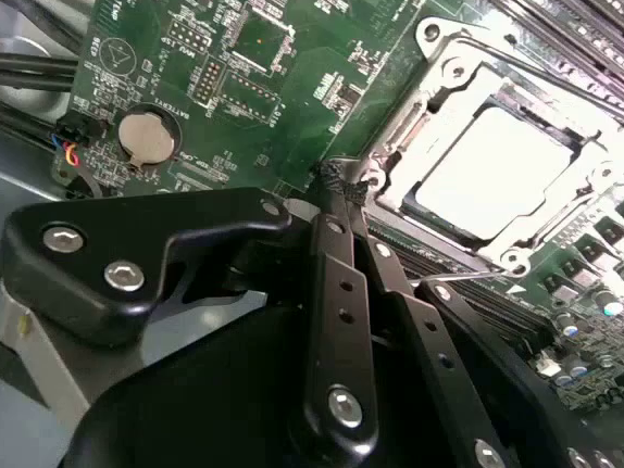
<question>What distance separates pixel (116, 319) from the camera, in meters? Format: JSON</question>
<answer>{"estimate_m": 0.07}</answer>
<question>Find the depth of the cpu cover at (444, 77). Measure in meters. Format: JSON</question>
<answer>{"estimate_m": 0.16}</answer>
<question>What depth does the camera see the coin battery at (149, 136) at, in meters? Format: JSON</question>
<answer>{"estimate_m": 0.17}</answer>
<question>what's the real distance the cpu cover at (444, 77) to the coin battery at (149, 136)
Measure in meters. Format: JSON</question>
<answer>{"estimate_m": 0.12}</answer>
